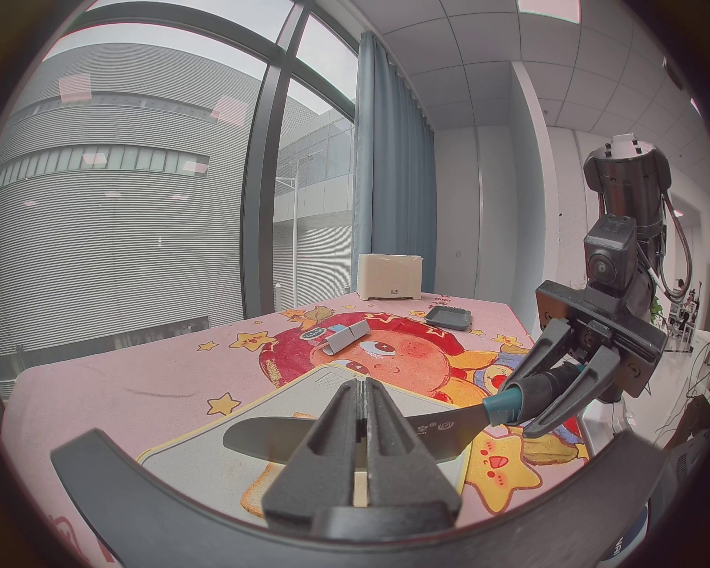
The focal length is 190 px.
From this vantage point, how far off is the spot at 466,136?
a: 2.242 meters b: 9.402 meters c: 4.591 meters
a
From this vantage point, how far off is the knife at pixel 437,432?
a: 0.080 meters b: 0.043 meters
a
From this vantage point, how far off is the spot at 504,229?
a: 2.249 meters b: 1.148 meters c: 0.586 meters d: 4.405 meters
a
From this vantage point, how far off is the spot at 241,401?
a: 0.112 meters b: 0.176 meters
b
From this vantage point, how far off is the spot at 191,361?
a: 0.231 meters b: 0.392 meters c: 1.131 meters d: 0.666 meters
a
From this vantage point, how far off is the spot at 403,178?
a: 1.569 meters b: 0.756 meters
a
